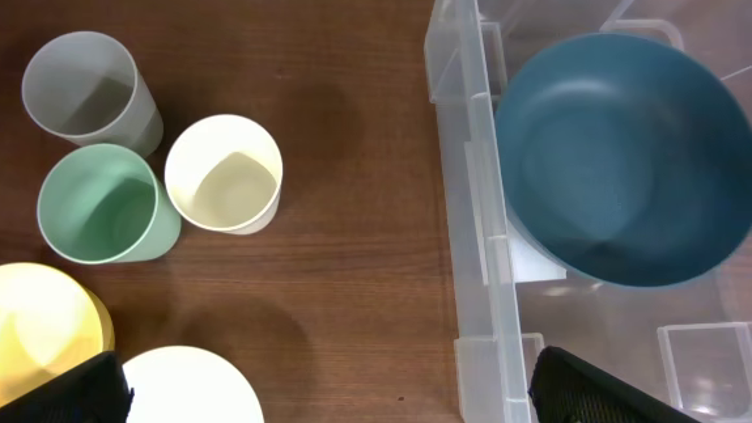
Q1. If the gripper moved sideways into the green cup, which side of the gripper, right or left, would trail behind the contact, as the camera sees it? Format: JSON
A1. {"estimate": "right"}

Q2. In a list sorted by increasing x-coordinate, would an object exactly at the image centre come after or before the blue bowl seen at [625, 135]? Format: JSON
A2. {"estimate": "before"}

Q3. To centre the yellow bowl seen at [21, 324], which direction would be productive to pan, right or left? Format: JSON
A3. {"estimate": "left"}

